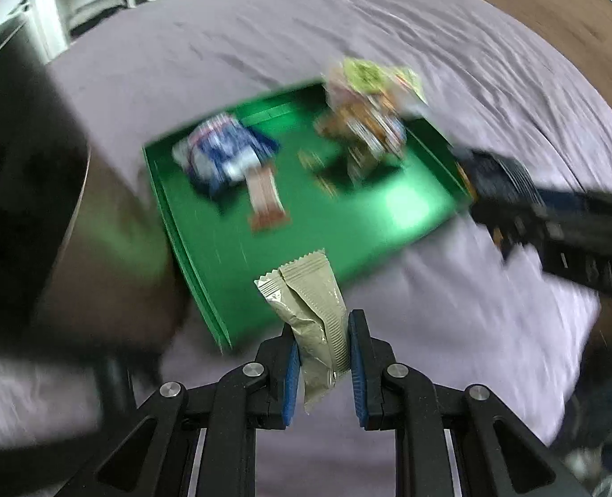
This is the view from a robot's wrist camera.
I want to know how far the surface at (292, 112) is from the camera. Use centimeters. 30.0 centimeters
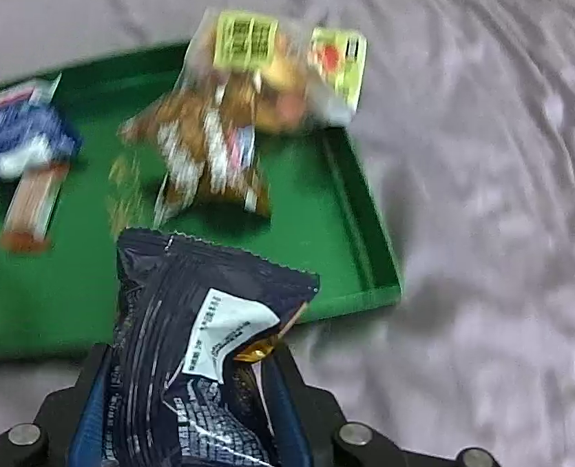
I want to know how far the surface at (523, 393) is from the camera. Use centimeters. 20.4 centimeters
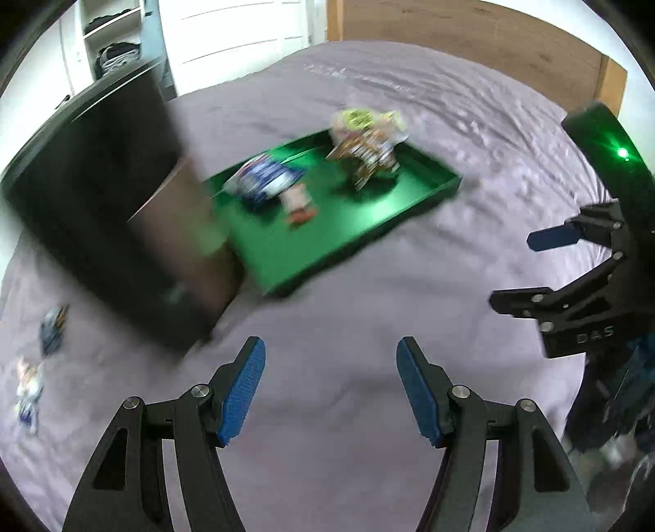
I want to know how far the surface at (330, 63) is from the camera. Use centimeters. 70.7 centimeters
